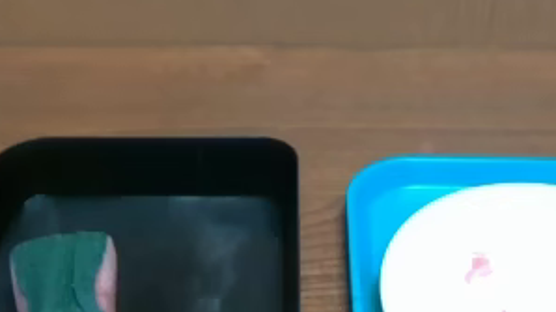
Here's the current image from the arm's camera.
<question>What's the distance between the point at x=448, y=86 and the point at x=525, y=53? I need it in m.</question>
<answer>0.12</answer>
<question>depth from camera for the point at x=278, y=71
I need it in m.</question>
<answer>0.57</answer>
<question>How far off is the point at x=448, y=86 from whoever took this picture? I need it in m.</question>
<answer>0.53</answer>
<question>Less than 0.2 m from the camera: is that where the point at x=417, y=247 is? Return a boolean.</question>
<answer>false</answer>
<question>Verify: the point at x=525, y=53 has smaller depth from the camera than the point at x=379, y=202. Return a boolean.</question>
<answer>false</answer>
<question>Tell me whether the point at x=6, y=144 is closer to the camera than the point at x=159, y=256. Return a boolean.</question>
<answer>false</answer>
